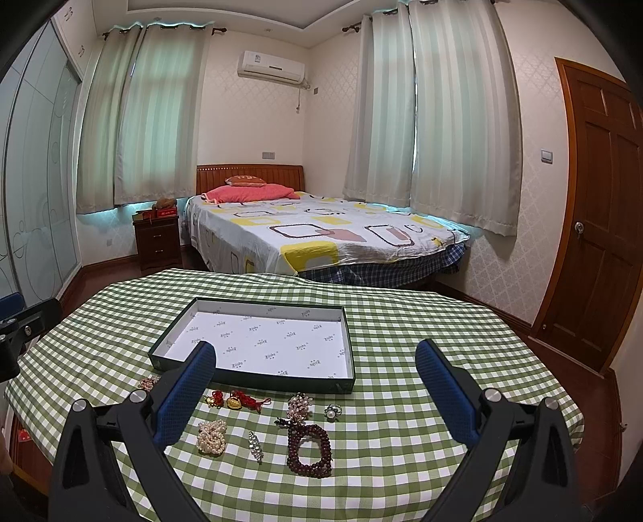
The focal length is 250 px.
estimated depth of pixel 202,130 - 7.1 ft
Euclidean distance the table at 442,321 to pixel 304,125 - 10.3 ft
pixel 304,125 z distance from camera - 9.3 ft
camera depth of the table at 442,321 - 1.7 ft
distance from camera to pixel 328,122 - 8.1 ft
depth reading for pixel 519,318 - 4.1 ft
3D distance between pixel 202,130 and pixel 237,439 - 9.3 ft
pixel 237,439 or pixel 287,155 farther away - pixel 287,155
